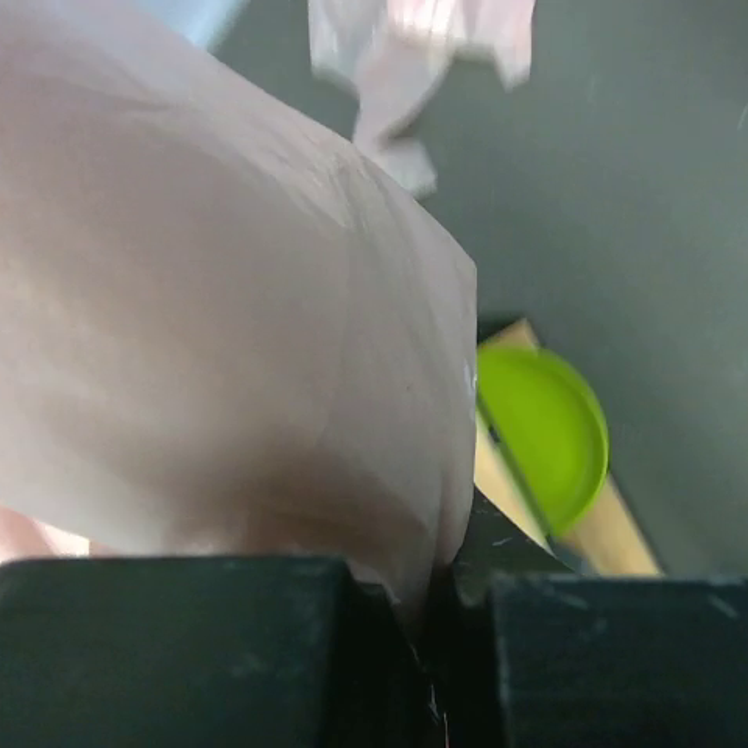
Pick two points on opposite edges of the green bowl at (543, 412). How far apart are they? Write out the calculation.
Actual size ≈ 13.2 cm
Edge pixels: (510, 347), (588, 505)
Size in the image = √((588 - 510)² + (505 - 347)²) = 176 px
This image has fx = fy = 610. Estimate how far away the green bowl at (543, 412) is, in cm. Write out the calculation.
Depth = focal length × actual size / size in the image = 610 × 13.2 / 176 = 45.8 cm
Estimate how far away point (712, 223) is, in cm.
42.6
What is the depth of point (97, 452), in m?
0.070
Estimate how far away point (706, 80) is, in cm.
42.1
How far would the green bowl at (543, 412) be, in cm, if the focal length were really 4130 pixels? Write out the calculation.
Depth = focal length × actual size / size in the image = 4130 × 13.2 / 176 = 309.8 cm
